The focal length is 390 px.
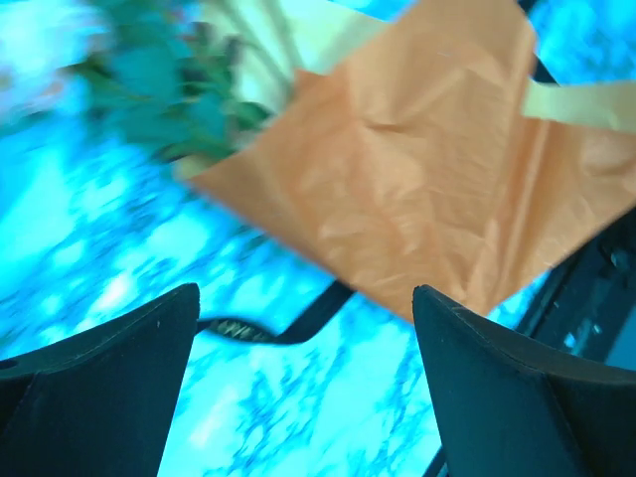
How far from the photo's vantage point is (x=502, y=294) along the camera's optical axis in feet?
1.38

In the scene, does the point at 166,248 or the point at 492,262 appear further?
the point at 492,262

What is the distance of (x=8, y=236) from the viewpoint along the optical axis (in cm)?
28.8

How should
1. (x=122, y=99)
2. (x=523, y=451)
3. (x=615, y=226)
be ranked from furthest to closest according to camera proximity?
1. (x=615, y=226)
2. (x=122, y=99)
3. (x=523, y=451)

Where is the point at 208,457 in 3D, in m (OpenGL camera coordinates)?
(-0.100, -0.191, -0.344)

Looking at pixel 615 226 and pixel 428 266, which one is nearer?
pixel 428 266

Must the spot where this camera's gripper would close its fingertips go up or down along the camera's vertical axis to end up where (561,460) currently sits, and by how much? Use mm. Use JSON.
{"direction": "down", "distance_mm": 17}

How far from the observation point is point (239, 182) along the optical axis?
28.8cm

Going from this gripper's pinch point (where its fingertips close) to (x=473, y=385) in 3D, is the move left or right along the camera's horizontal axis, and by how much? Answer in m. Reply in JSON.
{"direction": "right", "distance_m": 0.043}

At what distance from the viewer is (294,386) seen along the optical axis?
0.37 metres

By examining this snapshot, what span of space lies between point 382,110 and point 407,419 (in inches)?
12.47

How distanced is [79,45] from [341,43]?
22.5 centimetres

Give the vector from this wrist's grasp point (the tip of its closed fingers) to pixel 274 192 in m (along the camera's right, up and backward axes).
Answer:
(-0.028, 0.057, -0.146)

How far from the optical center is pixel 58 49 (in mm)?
232

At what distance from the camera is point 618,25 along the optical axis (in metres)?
0.50

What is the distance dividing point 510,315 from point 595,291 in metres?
0.15

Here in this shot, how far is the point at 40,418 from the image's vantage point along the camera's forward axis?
0.07m

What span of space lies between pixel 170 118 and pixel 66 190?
10.0 centimetres

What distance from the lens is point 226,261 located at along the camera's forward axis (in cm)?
34.3

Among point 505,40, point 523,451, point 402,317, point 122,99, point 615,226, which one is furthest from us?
point 615,226

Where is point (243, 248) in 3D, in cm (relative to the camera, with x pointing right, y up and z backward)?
(-6.9, -0.5, -34.8)

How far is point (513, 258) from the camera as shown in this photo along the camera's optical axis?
40.9 cm

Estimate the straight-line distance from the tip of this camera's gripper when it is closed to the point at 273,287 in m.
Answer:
0.21

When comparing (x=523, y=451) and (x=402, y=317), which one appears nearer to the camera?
(x=523, y=451)

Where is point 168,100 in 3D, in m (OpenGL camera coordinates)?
(-0.114, 0.106, -0.289)

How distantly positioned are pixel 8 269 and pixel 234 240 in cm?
16.9

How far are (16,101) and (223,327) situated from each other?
215 millimetres
